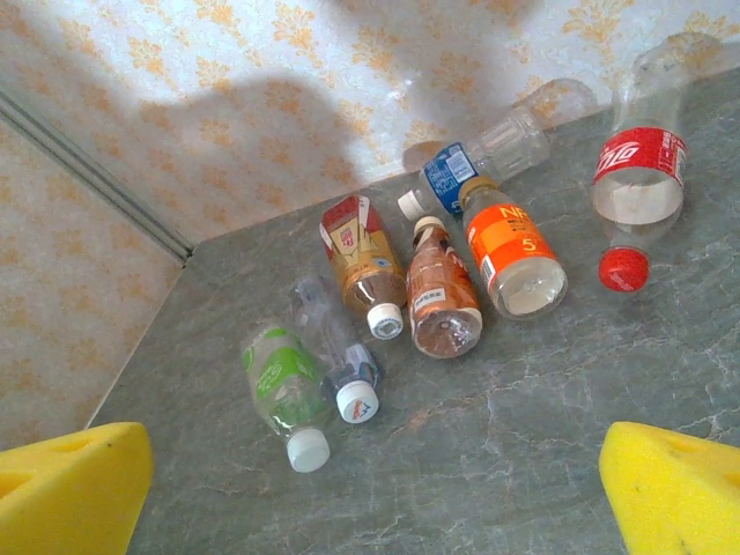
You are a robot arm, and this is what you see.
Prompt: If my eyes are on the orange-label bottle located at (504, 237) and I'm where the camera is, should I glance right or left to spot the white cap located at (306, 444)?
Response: Left

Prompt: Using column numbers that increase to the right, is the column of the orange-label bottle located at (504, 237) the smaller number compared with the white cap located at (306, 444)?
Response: No

